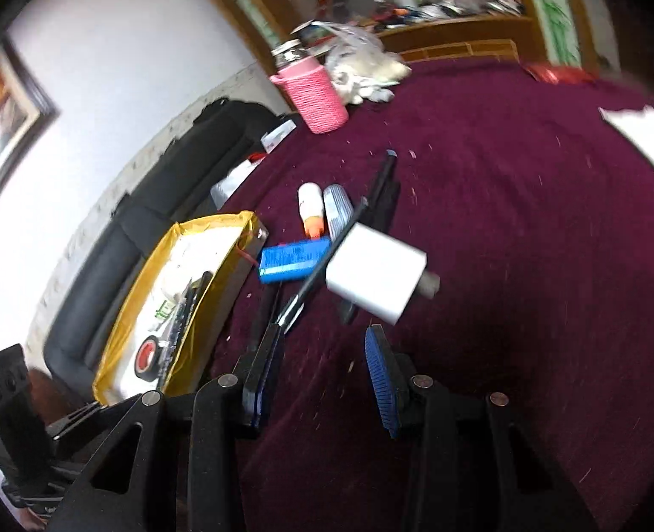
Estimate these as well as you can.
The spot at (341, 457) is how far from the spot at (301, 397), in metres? 0.053
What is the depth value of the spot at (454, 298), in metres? 0.162
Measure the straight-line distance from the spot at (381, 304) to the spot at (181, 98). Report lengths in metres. 1.635
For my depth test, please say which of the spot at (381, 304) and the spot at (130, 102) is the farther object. spot at (130, 102)
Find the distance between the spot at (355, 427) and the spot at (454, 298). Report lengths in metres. 0.106
